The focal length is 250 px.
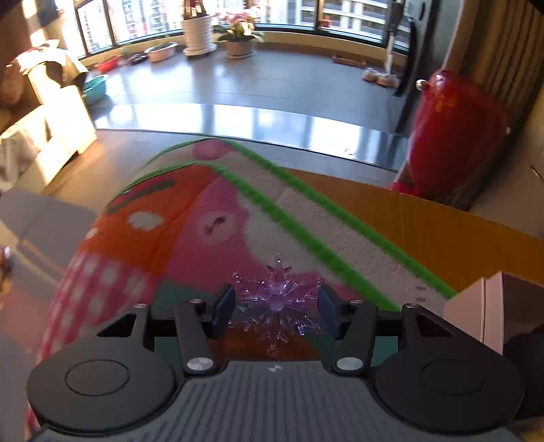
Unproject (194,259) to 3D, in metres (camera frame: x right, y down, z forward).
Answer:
(-0.062, 0.019, 0.182)

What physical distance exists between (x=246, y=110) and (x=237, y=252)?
1.381 meters

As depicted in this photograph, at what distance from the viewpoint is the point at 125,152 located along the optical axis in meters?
1.127

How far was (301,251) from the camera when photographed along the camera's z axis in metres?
0.190

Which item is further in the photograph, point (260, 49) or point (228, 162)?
point (260, 49)

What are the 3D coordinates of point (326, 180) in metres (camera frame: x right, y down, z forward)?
(0.048, -0.051, 0.239)

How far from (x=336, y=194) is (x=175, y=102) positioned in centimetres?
165.0

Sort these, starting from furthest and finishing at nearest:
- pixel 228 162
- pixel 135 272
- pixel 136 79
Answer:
pixel 136 79
pixel 228 162
pixel 135 272

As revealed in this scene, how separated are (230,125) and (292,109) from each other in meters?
0.383

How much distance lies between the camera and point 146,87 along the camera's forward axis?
5.400 ft

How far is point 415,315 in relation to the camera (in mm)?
79

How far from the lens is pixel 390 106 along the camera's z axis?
1.431m

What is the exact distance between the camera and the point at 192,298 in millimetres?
166

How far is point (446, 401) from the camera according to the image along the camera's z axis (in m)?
0.038

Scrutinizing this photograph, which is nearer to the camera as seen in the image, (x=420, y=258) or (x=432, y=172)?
(x=420, y=258)

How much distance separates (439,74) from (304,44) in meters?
2.034

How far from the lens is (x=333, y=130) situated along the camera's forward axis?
1247 mm

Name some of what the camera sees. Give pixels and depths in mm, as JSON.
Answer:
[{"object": "purple spiky crystal ornament", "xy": [276, 299], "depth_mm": 167}, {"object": "pale pink box", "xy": [476, 306], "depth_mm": 124}, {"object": "brown cardboard box wall", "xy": [425, 231], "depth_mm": 208}, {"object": "red bag", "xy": [452, 135], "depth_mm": 507}]
